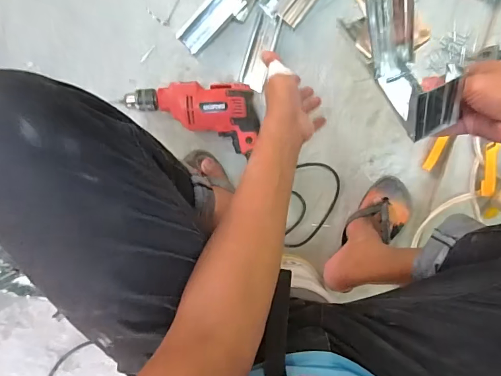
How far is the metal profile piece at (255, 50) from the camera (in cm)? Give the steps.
Endpoints: (271, 15), (250, 88)
Real size ≈ 14.6 cm
Apparent size = sqrt((271 - 250)^2 + (88 - 15)^2) = 76 px
Focal length ≈ 370 px
Depth = focal length * real size / apparent size = 370 * 14.6 / 76 = 71.1 cm
